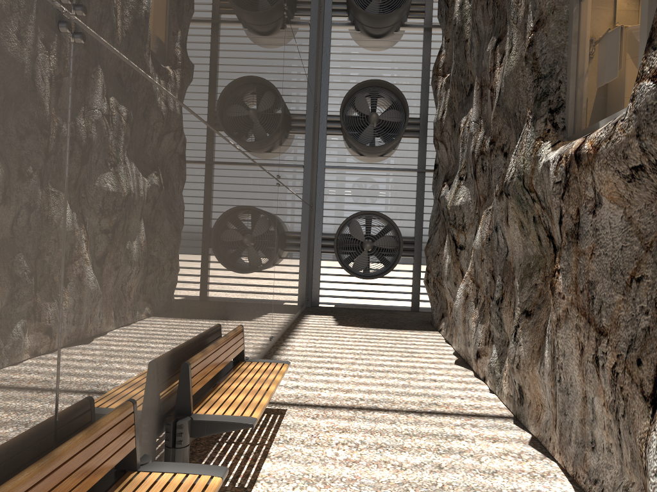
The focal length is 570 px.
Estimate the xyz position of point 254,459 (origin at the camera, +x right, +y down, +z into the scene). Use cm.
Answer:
(-55, 159, 423)

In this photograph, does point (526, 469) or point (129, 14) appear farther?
point (526, 469)

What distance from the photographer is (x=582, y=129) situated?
4675mm

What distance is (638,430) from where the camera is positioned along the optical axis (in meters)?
3.17

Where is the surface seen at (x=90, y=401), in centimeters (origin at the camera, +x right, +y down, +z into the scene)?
(-113, 74, 270)

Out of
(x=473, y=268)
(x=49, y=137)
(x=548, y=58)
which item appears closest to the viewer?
(x=49, y=137)

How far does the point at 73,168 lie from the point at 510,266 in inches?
198

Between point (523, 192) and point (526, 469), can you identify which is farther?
point (523, 192)

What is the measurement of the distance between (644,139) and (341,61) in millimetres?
12289

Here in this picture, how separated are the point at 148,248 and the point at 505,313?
4370mm

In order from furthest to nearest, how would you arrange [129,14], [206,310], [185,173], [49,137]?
[206,310] → [185,173] → [129,14] → [49,137]

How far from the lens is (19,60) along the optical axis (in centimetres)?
202

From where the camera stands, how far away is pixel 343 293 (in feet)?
48.2

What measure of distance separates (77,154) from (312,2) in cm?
1087

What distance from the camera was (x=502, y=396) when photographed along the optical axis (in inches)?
242

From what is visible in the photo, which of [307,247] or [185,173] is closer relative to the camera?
[185,173]

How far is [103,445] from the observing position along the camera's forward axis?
8.27 ft

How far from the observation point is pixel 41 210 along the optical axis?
7.24ft

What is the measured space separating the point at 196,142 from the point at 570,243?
9.24 feet

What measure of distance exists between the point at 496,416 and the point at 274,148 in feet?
14.9

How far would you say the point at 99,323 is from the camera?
2746 millimetres

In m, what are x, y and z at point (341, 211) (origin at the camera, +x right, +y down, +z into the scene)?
(0.34, -0.90, 14.70)

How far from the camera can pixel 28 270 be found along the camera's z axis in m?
2.14
